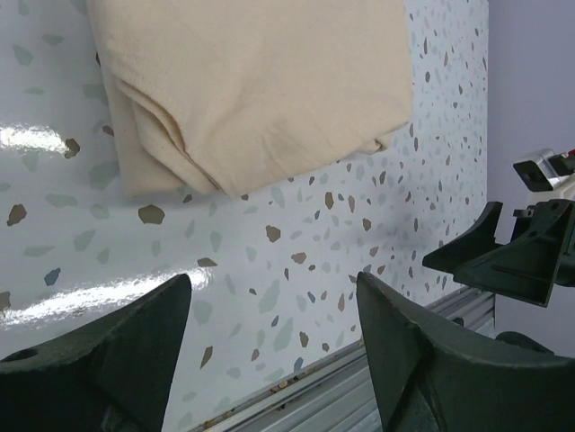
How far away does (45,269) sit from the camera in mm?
205

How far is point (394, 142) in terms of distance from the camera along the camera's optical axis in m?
0.476

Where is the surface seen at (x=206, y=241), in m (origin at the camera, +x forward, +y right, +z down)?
(0.279, -0.069, 0.018)

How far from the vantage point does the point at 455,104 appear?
2.020 ft

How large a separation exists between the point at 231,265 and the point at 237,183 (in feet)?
0.328

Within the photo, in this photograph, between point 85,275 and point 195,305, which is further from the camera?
point 195,305

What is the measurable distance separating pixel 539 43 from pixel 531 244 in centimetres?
57.6

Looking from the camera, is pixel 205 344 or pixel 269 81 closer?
pixel 269 81

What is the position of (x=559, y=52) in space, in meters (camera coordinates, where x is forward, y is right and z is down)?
(0.664, 0.509, -0.318)

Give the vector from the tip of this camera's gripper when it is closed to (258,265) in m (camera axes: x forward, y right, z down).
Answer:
(0.170, -0.024, 0.017)

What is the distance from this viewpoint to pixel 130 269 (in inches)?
9.42

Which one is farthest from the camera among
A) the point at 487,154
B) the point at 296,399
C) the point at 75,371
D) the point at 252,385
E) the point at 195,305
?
the point at 487,154

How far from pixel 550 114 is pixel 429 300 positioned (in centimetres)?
45.2

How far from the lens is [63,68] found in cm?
20.8

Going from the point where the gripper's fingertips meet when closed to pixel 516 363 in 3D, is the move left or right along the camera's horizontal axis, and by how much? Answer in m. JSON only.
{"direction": "right", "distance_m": 0.041}

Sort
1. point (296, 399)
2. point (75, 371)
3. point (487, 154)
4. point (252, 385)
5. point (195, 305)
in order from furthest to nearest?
point (487, 154) → point (296, 399) → point (252, 385) → point (195, 305) → point (75, 371)

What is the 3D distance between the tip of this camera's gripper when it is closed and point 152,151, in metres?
0.091

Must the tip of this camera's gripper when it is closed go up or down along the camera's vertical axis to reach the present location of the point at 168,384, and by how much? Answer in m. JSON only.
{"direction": "down", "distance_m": 0.033}

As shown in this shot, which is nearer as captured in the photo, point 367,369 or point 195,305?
point 195,305

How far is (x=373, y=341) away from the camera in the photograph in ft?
0.398

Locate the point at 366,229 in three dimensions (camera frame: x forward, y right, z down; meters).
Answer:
(0.434, 0.090, 0.012)

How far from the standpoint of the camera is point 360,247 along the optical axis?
42.7cm

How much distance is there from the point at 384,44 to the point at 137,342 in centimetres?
31.7

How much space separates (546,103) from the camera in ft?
2.233

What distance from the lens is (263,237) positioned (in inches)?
12.64

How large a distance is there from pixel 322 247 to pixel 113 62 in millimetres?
269

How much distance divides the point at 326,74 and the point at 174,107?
0.133 m
